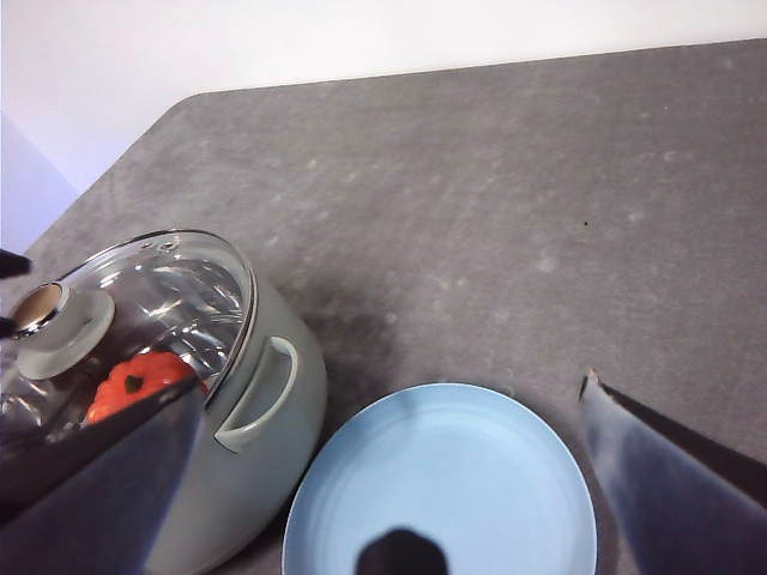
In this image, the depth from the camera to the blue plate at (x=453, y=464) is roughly 385 mm.
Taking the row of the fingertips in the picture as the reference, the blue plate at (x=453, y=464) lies below it.
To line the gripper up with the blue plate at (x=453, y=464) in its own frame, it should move 44 mm right and 185 mm down.
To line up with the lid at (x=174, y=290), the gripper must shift left.
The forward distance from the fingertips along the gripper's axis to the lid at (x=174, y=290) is 316 mm.
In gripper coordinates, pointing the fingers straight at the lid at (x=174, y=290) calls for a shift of 186 mm left and 99 mm down.
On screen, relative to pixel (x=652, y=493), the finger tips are higher.
